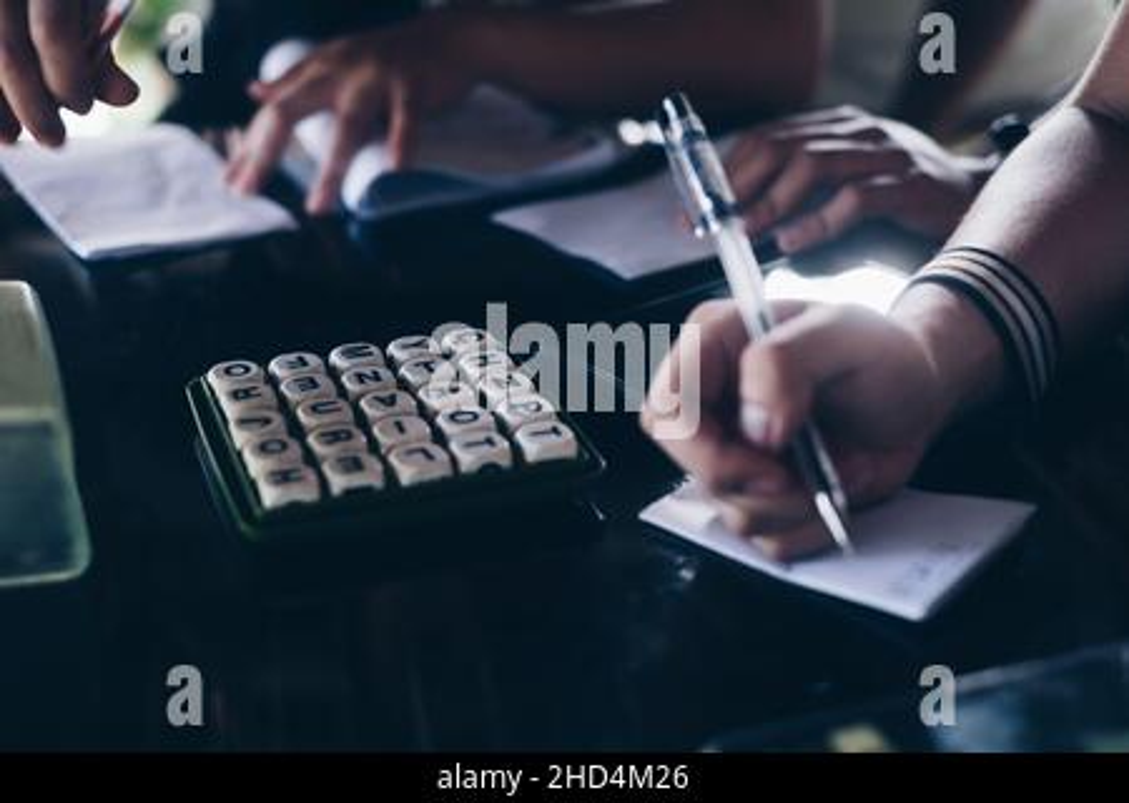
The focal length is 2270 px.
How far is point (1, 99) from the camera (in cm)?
76.7
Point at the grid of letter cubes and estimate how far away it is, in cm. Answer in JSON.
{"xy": [385, 417], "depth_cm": 60.8}
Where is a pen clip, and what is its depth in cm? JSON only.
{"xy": [696, 166], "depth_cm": 65.5}
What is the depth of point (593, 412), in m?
0.656
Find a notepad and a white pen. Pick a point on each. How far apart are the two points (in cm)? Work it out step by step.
Notepad: at (881, 558), depth ~ 57.6 cm
White pen: at (743, 282), depth ~ 61.1 cm
Offset in the image plane ~ 7.9 cm
Depth offset = 61.1 - 57.6 = 3.5 cm
Total distance = sqrt(offset in the image plane**2 + depth offset**2) = sqrt(7.9**2 + 3.5**2) = 8.6 cm
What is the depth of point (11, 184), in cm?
85.0
